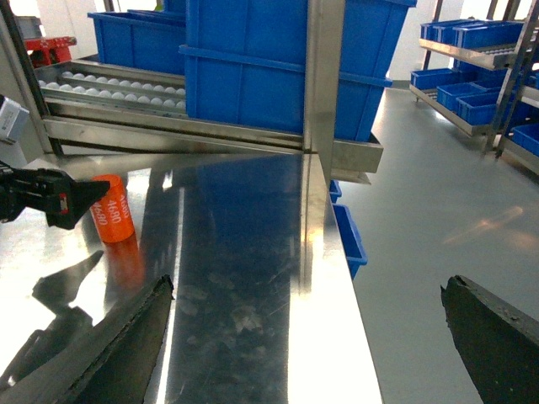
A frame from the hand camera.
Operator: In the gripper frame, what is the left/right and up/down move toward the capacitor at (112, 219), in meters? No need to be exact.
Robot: In the end effector's frame, pointing the fingers straight at the capacitor at (112, 219) calls for a shift of 0.23 m to the left and 0.16 m down.
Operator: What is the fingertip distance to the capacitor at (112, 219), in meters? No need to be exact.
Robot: The fingertips are 0.41 m from the capacitor at (112, 219).
